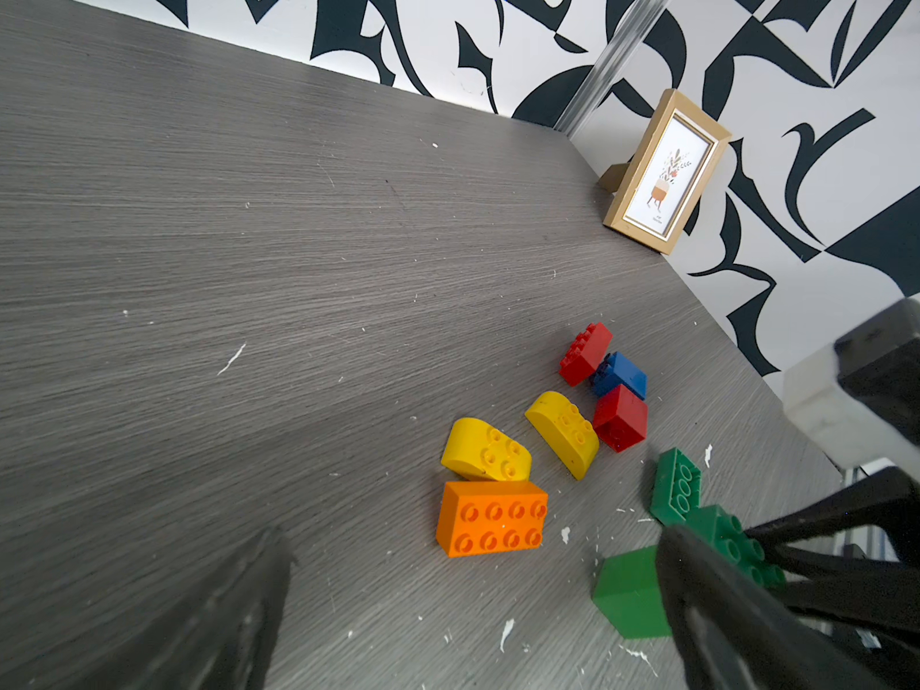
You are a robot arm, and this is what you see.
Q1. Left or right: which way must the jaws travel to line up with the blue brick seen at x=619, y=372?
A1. right

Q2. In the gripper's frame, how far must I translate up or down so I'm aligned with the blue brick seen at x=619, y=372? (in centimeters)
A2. down: 10.3 centimeters

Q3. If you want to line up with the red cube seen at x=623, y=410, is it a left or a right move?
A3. right

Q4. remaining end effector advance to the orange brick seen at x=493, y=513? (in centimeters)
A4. 8.9 centimeters

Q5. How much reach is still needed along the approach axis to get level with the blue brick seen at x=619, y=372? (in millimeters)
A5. 239 millimeters

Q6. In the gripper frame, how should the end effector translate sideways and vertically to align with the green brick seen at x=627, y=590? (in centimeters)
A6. right: 9.6 centimeters / down: 14.7 centimeters

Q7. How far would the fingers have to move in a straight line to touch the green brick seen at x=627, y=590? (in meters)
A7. 0.193 meters

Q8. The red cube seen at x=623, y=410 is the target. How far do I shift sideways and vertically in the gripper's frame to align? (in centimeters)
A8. right: 13.3 centimeters / down: 11.6 centimeters

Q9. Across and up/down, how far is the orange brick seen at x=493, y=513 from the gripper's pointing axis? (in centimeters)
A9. right: 1.5 centimeters / down: 9.7 centimeters

